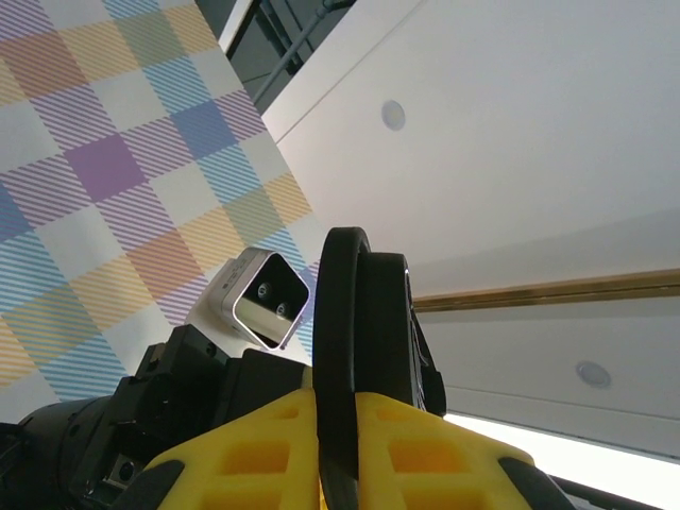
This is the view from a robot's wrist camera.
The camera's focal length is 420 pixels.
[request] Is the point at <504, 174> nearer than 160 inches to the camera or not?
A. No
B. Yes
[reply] B.
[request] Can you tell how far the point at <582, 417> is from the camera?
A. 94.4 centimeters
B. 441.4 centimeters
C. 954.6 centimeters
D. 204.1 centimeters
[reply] D.
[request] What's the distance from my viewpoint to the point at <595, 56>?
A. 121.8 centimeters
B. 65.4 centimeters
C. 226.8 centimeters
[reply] A.
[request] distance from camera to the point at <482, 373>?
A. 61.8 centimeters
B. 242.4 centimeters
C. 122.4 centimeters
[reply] B.
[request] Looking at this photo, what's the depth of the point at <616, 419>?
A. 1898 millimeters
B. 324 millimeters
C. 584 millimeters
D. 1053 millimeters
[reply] A.
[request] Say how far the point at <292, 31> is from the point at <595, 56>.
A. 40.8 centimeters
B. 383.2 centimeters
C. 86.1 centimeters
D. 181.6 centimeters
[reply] D.
